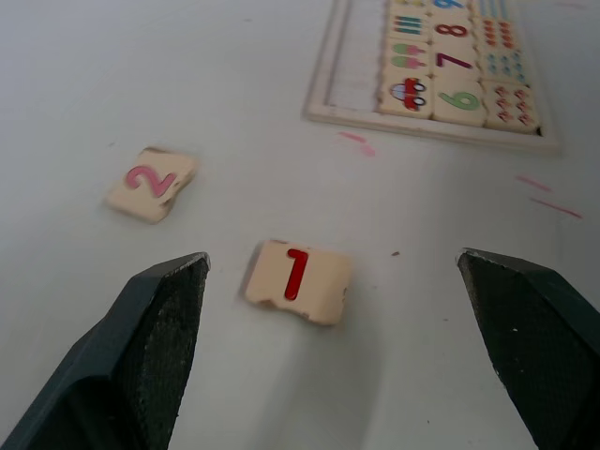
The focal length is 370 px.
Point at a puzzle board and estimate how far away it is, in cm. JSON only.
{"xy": [442, 69], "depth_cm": 21.4}
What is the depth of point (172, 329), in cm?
7.5
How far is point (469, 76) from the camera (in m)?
0.21
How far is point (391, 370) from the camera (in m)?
0.12
